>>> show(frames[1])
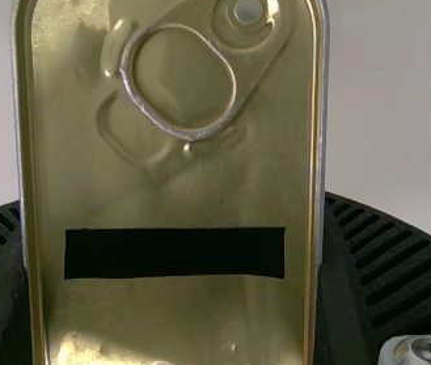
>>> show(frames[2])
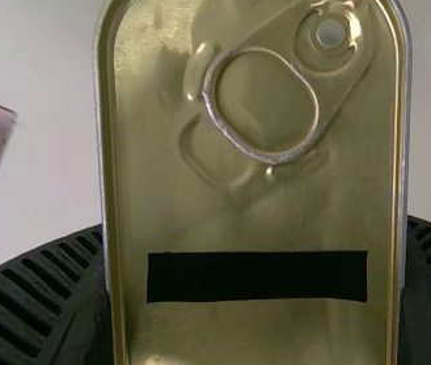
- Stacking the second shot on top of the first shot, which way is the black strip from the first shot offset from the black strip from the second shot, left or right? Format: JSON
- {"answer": "left"}
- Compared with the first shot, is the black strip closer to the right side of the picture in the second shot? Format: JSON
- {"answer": "yes"}
